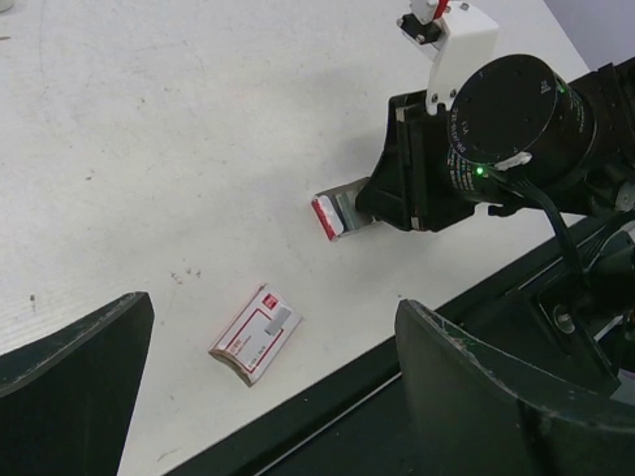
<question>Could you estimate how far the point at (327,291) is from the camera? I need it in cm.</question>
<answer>approx. 42.4 centimeters</answer>
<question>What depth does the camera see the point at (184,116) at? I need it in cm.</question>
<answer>approx. 42.4 centimeters</answer>
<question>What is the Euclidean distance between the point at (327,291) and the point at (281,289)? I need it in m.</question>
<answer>approx. 0.041 meters</answer>
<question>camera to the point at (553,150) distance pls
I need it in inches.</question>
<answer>approx. 9.8 inches</answer>
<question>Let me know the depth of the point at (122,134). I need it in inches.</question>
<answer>approx. 15.5 inches</answer>
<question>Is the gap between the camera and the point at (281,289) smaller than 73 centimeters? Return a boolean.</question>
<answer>true</answer>
